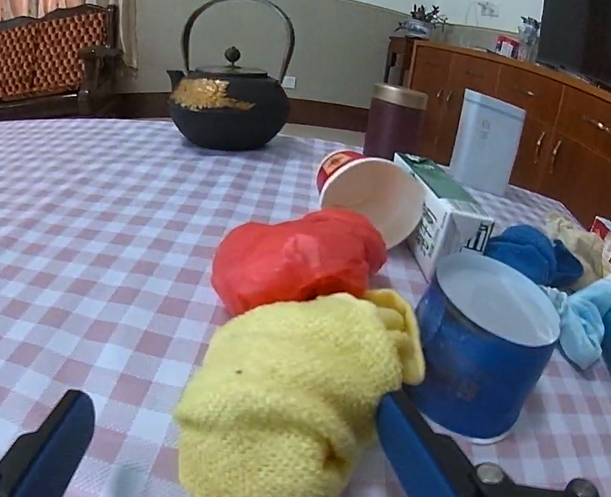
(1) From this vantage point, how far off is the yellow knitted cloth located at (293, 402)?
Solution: 9.7 cm
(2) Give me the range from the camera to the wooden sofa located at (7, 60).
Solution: 168.5 cm
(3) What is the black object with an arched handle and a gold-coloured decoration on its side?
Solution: A teapot or kettle
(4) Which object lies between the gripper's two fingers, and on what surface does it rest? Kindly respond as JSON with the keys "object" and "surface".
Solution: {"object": "yellow cloth", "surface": "checked tablecloth"}
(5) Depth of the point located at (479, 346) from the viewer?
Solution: 13.5 cm
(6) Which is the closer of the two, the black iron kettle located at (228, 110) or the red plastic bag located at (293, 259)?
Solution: the red plastic bag
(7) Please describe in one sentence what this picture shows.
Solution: A robotic gripper is positioned by a crumpled yellow cloth on a table with a checked covering, among various containers, cloths and a teapot, with wooden furniture in the background.
